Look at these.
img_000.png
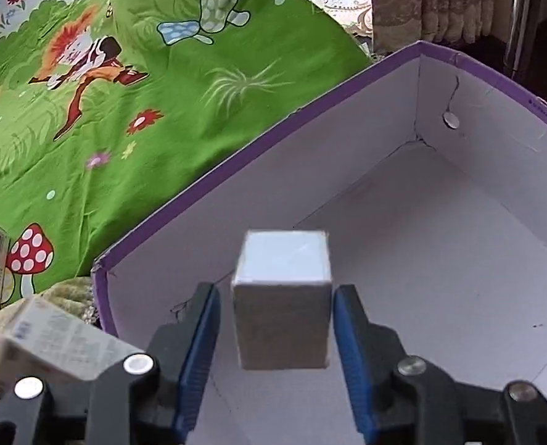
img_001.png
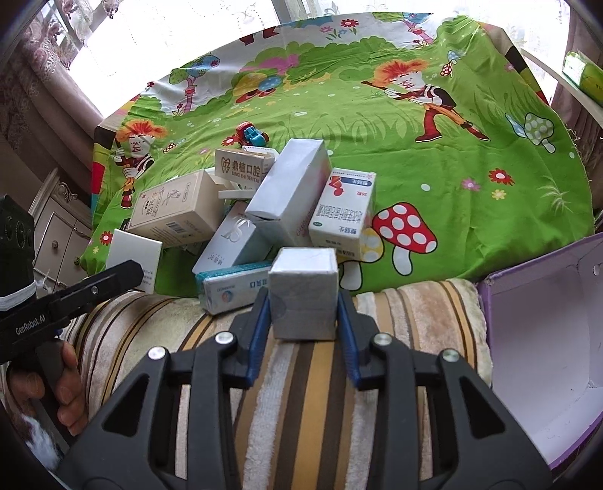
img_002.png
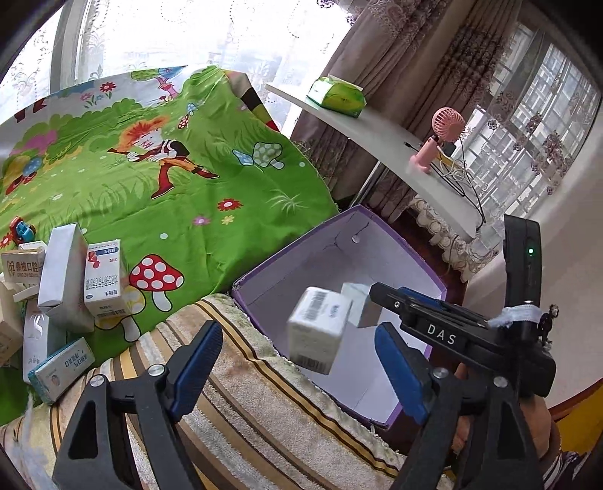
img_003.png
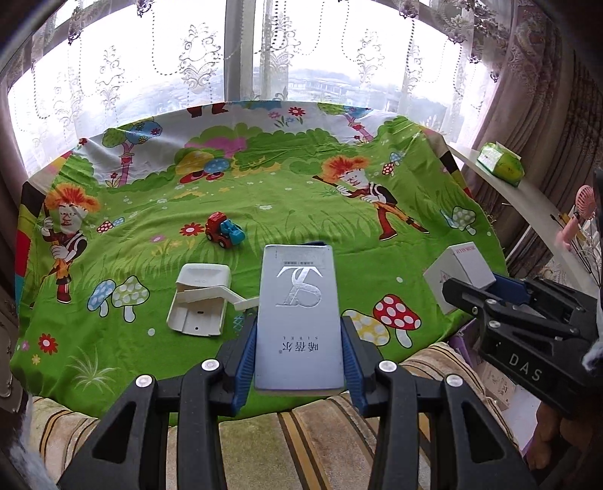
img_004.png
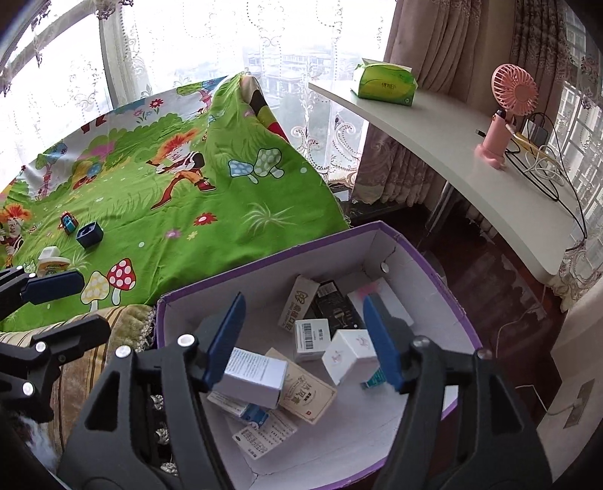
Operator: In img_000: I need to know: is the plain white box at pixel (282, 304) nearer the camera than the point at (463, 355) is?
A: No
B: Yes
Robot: B: Yes
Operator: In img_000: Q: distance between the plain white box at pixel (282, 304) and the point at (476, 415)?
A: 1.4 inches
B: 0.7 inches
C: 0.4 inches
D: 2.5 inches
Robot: D: 2.5 inches
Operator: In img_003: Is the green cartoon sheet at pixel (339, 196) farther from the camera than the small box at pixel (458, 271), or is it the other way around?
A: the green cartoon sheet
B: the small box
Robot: A: the green cartoon sheet
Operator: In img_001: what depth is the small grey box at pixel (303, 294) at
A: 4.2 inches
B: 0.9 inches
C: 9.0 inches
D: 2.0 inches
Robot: A: 4.2 inches
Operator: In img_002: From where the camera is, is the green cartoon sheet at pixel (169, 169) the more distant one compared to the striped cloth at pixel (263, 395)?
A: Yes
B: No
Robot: A: Yes
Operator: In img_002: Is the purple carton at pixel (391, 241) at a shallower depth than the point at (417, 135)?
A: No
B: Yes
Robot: B: Yes
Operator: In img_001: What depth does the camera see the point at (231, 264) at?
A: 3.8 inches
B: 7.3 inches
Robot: B: 7.3 inches
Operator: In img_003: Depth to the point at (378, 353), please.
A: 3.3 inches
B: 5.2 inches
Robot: A: 3.3 inches
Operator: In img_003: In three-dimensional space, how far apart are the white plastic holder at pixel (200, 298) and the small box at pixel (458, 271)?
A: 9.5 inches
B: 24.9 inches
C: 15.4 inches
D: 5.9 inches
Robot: A: 9.5 inches
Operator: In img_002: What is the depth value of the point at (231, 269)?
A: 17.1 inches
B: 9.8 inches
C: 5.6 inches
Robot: B: 9.8 inches
